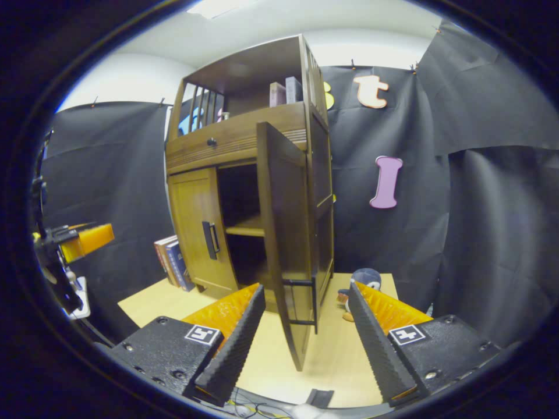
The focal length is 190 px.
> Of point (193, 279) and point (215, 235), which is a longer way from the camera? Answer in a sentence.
Measured from the camera, the farther of point (193, 279) and point (215, 235) is point (193, 279).
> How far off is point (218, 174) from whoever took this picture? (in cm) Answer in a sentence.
The estimated depth of point (218, 174) from the camera is 54.2 cm.
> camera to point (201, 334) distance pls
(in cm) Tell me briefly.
The scene depth at point (201, 334) is 6.7 cm.
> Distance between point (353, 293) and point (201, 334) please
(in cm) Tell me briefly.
The distance from point (353, 293) to point (201, 334) is 11.5 cm.
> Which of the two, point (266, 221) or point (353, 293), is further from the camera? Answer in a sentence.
Between point (266, 221) and point (353, 293), the more distant from the lens is point (266, 221).
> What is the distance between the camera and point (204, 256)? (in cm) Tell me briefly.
In camera coordinates, point (204, 256) has a depth of 64.9 cm.
